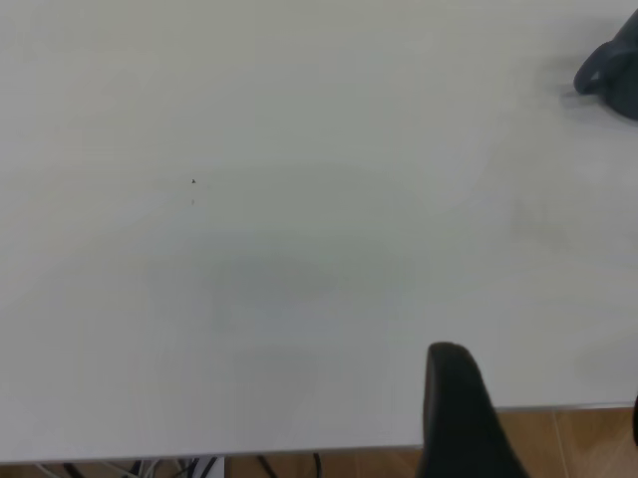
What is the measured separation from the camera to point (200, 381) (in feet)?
1.543

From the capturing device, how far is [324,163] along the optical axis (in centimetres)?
56.0

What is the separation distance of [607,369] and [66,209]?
465 mm

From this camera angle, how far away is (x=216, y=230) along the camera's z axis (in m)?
0.528

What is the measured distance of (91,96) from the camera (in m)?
0.593

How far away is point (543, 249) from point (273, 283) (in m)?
0.230

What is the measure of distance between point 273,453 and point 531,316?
0.753 feet

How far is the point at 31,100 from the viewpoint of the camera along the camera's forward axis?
59.1cm

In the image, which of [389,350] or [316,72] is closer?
[389,350]

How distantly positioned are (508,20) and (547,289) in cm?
30.2

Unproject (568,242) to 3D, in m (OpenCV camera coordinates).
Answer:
(0.207, -0.003, 0.523)

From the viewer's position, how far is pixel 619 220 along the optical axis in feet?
1.749

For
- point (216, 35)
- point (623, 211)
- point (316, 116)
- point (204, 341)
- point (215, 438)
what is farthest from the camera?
point (216, 35)

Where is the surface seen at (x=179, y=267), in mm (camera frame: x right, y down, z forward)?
(-122, 18, 513)

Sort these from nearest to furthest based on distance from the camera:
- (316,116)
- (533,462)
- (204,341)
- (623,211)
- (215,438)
(215,438)
(204,341)
(623,211)
(316,116)
(533,462)

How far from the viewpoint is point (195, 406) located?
1.516 feet

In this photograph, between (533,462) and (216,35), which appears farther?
(533,462)

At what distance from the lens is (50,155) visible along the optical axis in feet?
1.846

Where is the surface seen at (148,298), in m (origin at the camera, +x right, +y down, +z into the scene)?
(-0.145, 0.043, 0.501)

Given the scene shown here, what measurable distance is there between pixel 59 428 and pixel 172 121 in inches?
11.30

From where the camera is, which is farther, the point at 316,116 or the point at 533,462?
the point at 533,462

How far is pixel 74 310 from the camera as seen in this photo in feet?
1.628

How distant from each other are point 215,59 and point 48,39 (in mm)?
173
